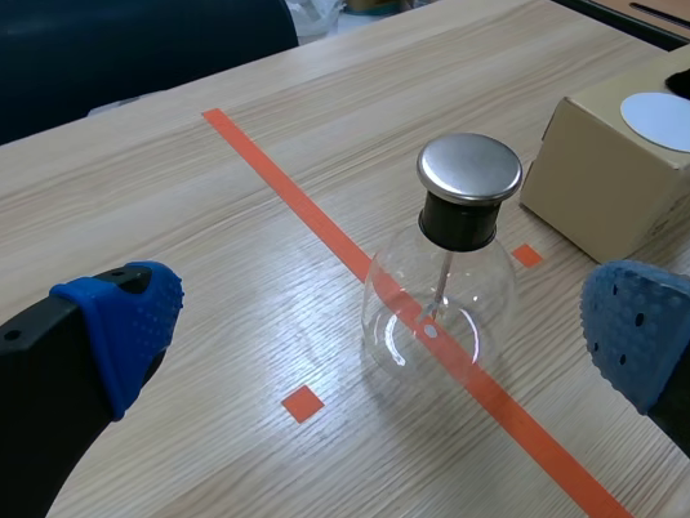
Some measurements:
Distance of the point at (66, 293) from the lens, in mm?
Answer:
about 83 mm
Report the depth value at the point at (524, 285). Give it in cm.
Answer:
about 38.8 cm
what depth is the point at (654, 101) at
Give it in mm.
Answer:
about 368 mm
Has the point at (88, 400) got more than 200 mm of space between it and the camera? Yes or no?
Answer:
no
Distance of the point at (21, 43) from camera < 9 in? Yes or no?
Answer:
no
